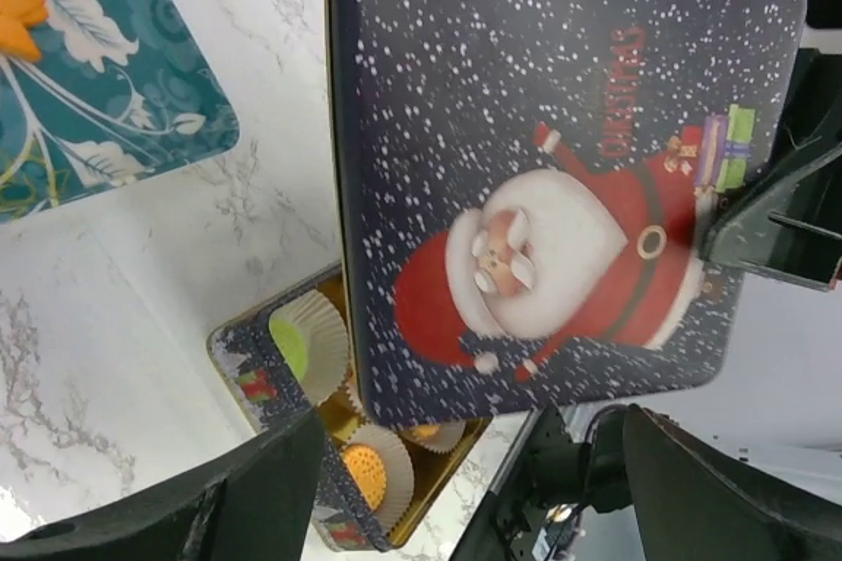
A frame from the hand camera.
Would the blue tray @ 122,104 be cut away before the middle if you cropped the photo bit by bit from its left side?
yes
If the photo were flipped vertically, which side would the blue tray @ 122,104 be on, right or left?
left
